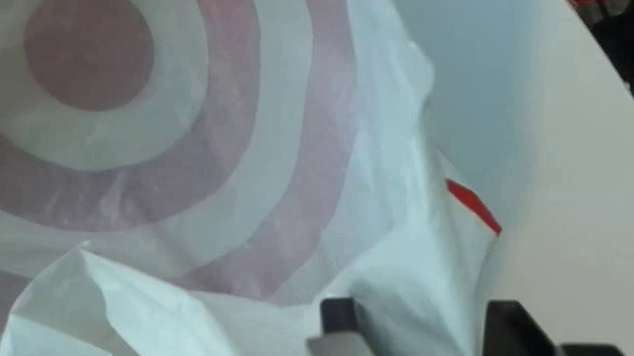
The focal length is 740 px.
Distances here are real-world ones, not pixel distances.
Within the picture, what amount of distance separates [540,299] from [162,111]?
6.66 inches

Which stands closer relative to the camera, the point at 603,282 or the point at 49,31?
the point at 49,31

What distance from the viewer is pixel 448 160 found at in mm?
296

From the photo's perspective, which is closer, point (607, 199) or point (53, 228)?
point (53, 228)

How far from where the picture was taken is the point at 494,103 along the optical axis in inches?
11.76

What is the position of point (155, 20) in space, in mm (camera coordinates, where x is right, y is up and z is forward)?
(-58, 56, 271)

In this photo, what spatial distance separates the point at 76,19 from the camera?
10.49 inches

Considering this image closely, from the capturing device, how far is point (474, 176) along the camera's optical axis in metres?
0.297

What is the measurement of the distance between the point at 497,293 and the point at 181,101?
0.146m

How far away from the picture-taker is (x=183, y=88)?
27.3cm

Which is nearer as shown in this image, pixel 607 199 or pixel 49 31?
pixel 49 31

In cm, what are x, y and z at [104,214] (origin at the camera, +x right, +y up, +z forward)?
(-7.8, -1.3, 26.7)

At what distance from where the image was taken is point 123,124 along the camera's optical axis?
0.887ft

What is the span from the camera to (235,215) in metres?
0.271

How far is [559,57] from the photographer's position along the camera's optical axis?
30.6 cm

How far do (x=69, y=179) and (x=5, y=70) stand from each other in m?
0.043

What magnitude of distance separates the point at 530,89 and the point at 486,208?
0.050 m

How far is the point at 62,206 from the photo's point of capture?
0.265 meters

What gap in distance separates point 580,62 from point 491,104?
1.68 inches

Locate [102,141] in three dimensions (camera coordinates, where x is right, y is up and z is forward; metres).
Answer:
(-0.078, 0.013, 0.269)

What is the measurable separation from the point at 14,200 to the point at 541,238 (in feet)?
0.672
